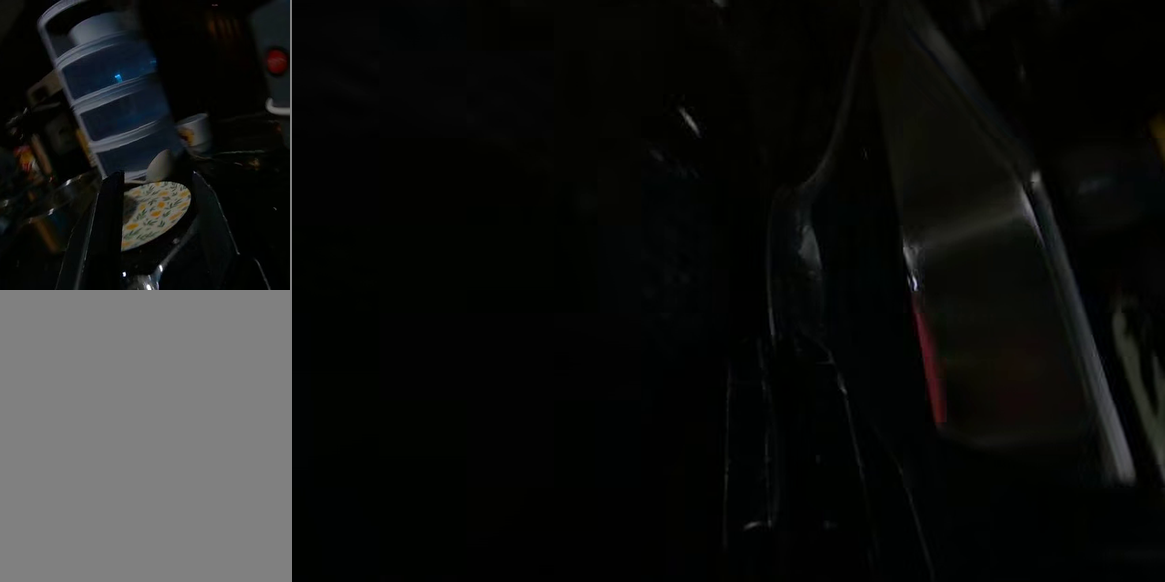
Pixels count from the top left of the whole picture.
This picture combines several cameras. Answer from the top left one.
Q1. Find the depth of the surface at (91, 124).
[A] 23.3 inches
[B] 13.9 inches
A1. A

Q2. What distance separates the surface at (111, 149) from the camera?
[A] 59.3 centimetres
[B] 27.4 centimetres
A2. A

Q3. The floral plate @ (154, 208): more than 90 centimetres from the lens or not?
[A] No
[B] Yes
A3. A

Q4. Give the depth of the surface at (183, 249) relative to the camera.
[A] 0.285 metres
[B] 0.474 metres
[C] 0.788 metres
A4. A

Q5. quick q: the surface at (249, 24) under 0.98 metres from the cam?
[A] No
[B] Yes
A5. B

